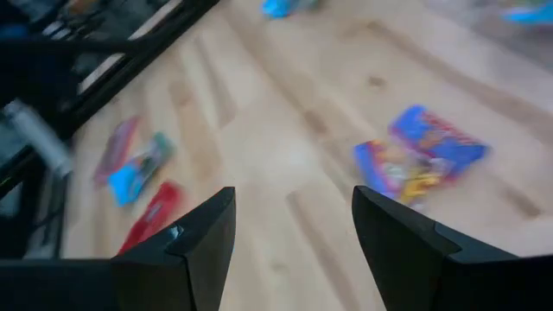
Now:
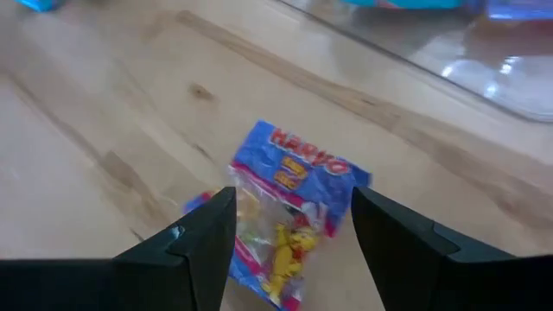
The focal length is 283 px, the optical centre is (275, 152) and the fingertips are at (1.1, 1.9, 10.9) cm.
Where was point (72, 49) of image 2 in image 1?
[293, 44]
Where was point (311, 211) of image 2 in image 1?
[439, 163]
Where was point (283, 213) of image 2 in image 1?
[418, 162]
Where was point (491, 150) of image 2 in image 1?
out of view
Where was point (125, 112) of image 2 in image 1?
[321, 88]
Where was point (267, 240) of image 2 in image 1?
[401, 175]
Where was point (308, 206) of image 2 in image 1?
[438, 160]
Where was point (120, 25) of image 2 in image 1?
[326, 29]
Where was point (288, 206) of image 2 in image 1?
[422, 158]
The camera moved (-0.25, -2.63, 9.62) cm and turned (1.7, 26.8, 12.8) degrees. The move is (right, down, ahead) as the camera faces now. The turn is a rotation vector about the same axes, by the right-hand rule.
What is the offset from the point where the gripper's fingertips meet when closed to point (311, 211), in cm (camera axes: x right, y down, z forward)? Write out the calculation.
Same point in image 1: (439, 163)
Lens distortion: small
Corrected for the turn = (439, 163) rotated by (-1.7, -26.8, -12.8) degrees = (292, 151)
Shift in y = 151 − 211 = -60 px
Pixels from centre = 151 − 152 = -1 px
Depth = (focal length × move down − pixels from centre × move ahead) ÷ shift = (283 × (-2.63) − (-1) × 9.62) ÷ (-60) = (-744.29 − (-9.62)) ÷ (-60) = -734.67 ÷ (-60) = 12.2 cm
Right of the camera = (x − centre x) × depth ÷ focal length = (311 − 275) × 12.2 ÷ 283 = 1.6 cm
Down from the camera = (y − centre y) × depth ÷ focal length = (211 − 152) × 12.2 ÷ 283 = 2.5 cm
From the fingertips = (right, down, depth) − fingertips = (1.6, 2.5, 12.2) − (1.1, 1.9, 10.9) = (0.5, 0.6, 1.3) cm
Between the fingers? maybe
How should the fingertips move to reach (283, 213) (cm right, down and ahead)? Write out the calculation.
Same point in image 1: (418, 162)
Lens distortion: small
Corrected for the turn = (418, 162) rotated by (-1.7, -26.8, -12.8) degrees = (276, 154)
Shift in y = 154 − 213 = -59 px
Pixels from centre = 154 − 152 = 2 px
Depth = (focal length × move down − pixels from centre × move ahead) ÷ shift = (283 × (-2.63) − 2 × 9.62) ÷ (-59) = (-744.29 − 19.24) ÷ (-59) = -763.53 ÷ (-59) = 12.9 cm
Right of the camera = (x − centre x) × depth ÷ focal length = (283 − 275) × 12.9 ÷ 283 = 0.4 cm
Down from the camera = (y − centre y) × depth ÷ focal length = (213 − 152) × 12.9 ÷ 283 = 2.8 cm
From the fingertips = (right, down, depth) − fingertips = (0.4, 2.8, 12.9) − (1.1, 1.9, 10.9) = (-0.7, 0.9, 2.0) cm
Between the fingers? no
